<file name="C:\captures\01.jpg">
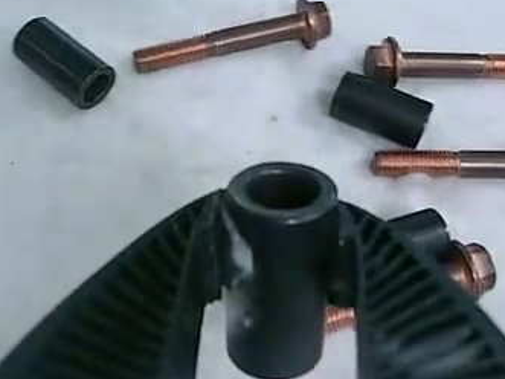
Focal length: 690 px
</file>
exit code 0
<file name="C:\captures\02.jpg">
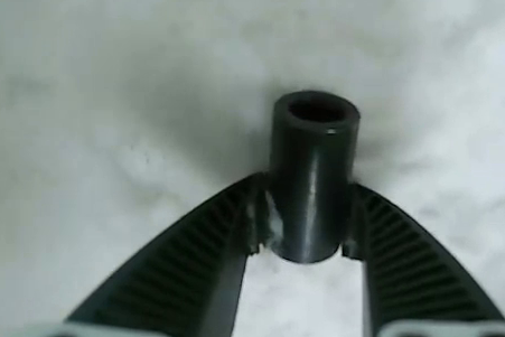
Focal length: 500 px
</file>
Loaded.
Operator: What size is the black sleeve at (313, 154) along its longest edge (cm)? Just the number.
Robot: 3.8
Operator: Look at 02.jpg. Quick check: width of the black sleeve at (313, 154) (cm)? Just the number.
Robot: 1.7
